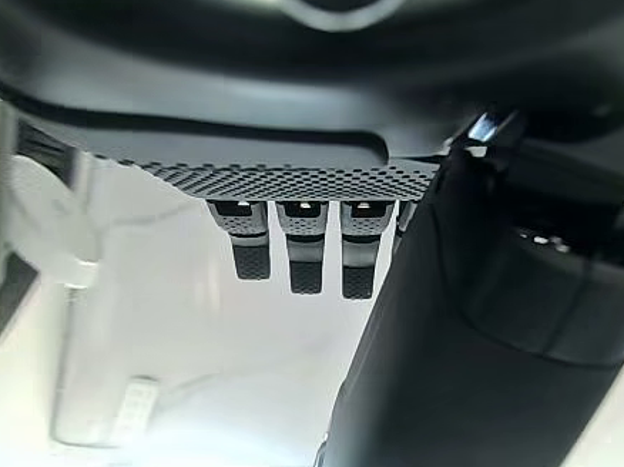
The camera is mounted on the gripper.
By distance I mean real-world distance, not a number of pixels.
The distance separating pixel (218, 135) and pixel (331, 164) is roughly 1.9 centimetres.
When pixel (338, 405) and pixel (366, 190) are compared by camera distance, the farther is pixel (366, 190).
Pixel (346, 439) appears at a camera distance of 6.9 centimetres.
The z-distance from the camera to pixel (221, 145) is 6.6 centimetres.
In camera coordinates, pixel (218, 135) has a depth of 6.3 centimetres.
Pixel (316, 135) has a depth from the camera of 6.1 centimetres.
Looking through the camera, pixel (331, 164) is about 7.3 centimetres away.
